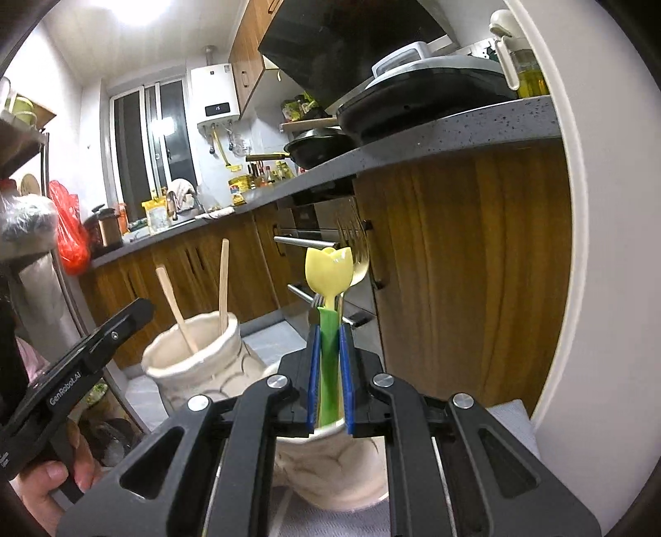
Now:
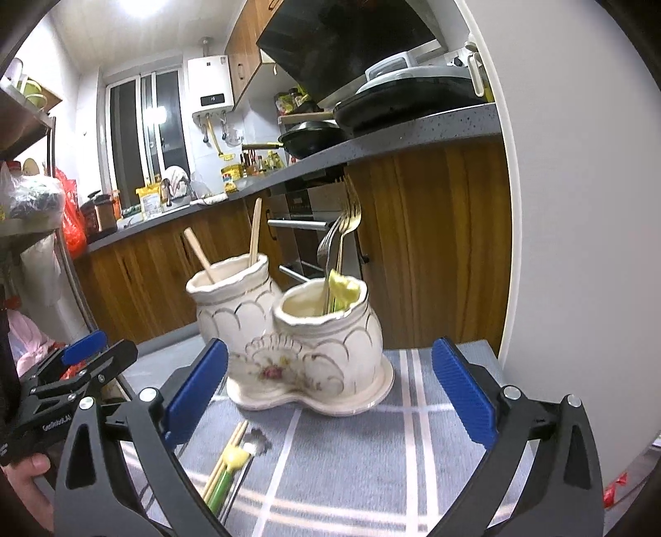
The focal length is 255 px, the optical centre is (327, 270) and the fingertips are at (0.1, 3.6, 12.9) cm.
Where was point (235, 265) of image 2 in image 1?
[207, 324]
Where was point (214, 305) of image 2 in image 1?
[172, 391]
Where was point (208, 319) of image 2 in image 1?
[167, 403]
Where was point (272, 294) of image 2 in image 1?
[245, 376]
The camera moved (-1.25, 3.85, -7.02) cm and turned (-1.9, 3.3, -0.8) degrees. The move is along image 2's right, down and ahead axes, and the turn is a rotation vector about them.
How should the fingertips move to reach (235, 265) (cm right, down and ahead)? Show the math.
Same point in image 1: (207, 324)
Lens distortion: small
Without the rotation = (207, 324) rotated by (1.9, -3.3, 0.8) degrees = (189, 315)
Parallax in y = 315 - 265 = 50 px
Pixels from centre = 315 - 270 = 45 px
Depth = (focal length × move down - pixels from centre × move ahead) / parallax = (255 × 3.85 - 45 × (-7.02)) / 50 = (981.75 - (-315.9)) / 50 = 1297.65 / 50 = 26.0 cm
Right of the camera ≈ -9.8 cm
Down from the camera ≈ -0.6 cm
From the fingertips = (right, down, depth) - fingertips = (-9.8, -0.6, 26.0) - (0.1, 3.6, 12.9) = (-9.9, -4.2, 13.1) cm
Between the fingers? no
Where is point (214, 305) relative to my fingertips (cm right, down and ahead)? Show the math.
Same point in image 1: (172, 391)
Lens distortion: too large to triangulate
Depth ≈ 19.4 cm
Right of the camera ≈ -9.3 cm
Down from the camera ≈ 2.9 cm
From the fingertips = (right, down, depth) - fingertips = (-9.3, 2.9, 19.4) - (0.1, 3.6, 12.9) = (-9.4, -0.7, 6.5) cm
Between the fingers? no
